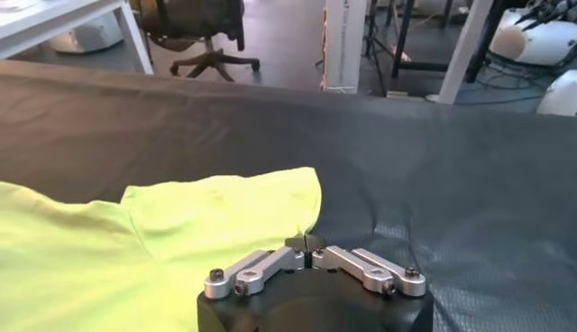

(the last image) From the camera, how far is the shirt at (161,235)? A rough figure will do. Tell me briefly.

23 cm.

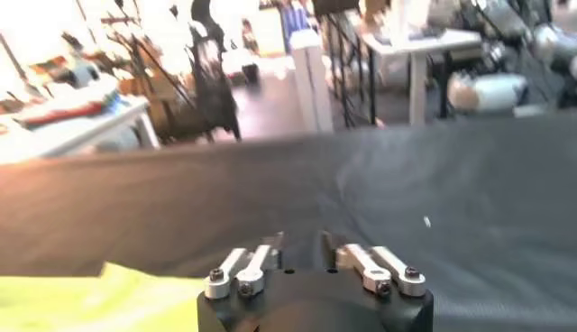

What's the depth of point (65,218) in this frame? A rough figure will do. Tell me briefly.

Somewhere near 44 cm.

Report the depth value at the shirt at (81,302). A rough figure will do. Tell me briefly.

About 28 cm from the camera.

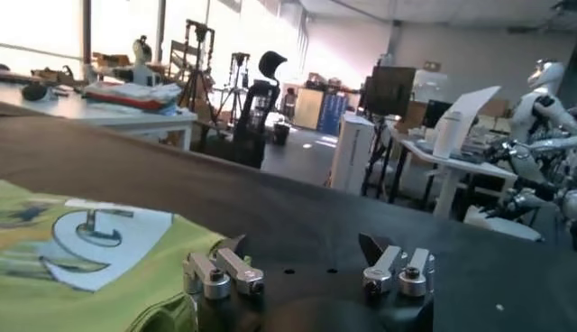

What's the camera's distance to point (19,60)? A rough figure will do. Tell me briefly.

Estimated at 307 cm.

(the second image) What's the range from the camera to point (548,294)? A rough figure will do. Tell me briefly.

The depth is 22 cm.

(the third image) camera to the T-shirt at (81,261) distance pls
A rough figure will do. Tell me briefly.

Roughly 21 cm from the viewpoint.

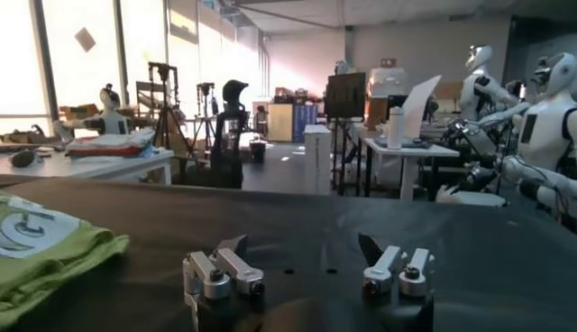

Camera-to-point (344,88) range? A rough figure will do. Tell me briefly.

Point (344,88) sits about 227 cm away.

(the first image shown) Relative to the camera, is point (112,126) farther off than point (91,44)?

No.

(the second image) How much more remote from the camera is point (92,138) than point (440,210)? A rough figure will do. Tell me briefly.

The gap is 65 cm.

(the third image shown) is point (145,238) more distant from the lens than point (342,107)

No.

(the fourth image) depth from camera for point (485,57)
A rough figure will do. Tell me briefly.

Estimated at 249 cm.

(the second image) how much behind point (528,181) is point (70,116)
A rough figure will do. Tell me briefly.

About 68 cm.

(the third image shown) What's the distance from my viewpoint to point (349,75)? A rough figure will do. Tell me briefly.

Somewhere near 651 cm.

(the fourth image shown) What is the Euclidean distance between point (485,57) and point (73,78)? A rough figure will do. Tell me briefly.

Roughly 485 cm in a straight line.

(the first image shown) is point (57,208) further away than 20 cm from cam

Yes.

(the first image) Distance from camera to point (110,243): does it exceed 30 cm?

No.

